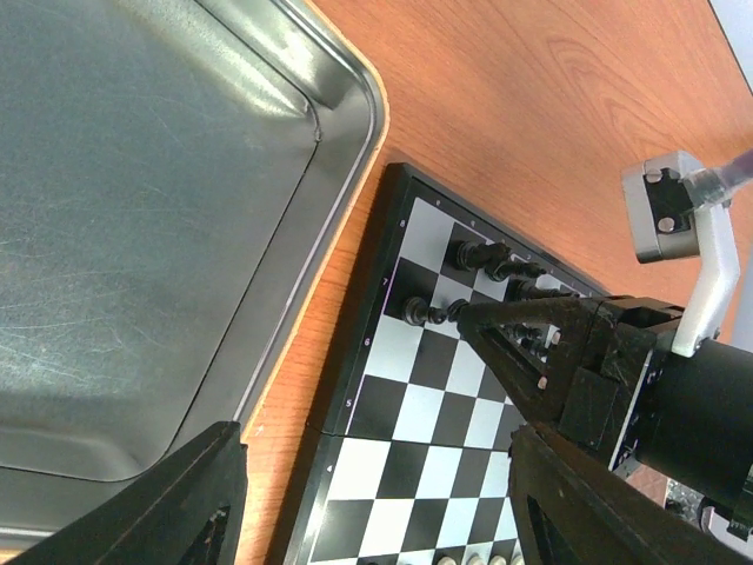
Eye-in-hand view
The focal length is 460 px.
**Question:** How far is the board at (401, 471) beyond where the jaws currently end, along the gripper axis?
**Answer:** 119 millimeters.

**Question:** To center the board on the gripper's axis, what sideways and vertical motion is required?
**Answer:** Right: 14 millimeters and down: 132 millimeters.

